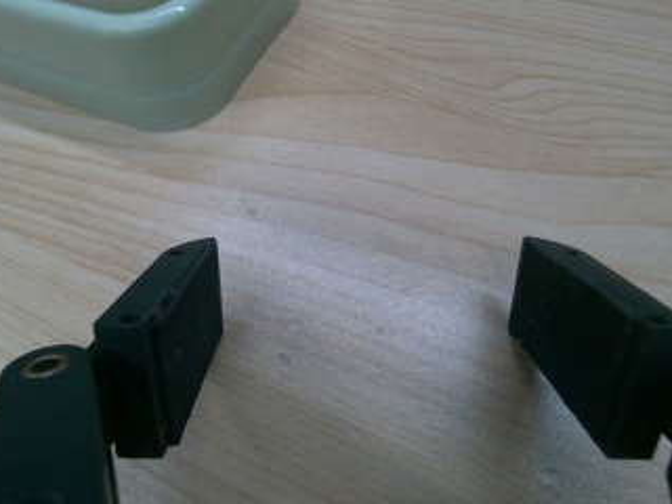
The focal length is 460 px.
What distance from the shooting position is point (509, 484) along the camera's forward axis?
0.091m

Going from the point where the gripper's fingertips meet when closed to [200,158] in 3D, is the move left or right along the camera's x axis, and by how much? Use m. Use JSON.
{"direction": "left", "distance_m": 0.046}

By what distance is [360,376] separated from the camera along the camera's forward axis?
101 mm

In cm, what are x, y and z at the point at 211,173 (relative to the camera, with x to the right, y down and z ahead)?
(-3.5, -2.2, 12.8)

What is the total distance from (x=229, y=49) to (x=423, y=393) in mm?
108

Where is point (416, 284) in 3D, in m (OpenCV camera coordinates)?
(0.020, 0.008, 0.111)

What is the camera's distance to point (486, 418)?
3.80 inches

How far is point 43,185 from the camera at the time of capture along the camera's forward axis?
126 mm

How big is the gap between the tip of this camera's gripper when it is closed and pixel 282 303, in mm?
20

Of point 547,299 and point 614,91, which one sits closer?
point 547,299

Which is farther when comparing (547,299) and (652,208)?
(652,208)

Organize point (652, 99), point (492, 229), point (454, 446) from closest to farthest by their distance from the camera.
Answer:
1. point (454, 446)
2. point (492, 229)
3. point (652, 99)

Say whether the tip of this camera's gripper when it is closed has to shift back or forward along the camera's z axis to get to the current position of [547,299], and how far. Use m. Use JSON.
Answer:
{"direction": "back", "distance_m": 0.032}

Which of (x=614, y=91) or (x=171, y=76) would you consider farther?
(x=614, y=91)

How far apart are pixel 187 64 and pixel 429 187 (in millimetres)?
73

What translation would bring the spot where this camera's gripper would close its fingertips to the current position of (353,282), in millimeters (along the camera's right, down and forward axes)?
(-3, -1, -1)

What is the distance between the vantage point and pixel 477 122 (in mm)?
137

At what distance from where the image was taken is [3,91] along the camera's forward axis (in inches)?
5.70

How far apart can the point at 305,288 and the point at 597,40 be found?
0.132m

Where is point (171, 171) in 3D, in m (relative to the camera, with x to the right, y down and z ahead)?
(-0.047, -0.023, 0.128)

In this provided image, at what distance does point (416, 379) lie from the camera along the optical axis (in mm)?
101

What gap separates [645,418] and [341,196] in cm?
8.2

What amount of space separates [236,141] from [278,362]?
0.067 meters

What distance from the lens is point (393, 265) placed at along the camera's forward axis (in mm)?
114

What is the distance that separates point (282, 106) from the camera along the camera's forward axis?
5.53 inches

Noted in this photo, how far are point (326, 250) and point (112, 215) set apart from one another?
0.193 ft

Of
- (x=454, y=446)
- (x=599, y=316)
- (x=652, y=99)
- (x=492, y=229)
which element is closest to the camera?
(x=599, y=316)
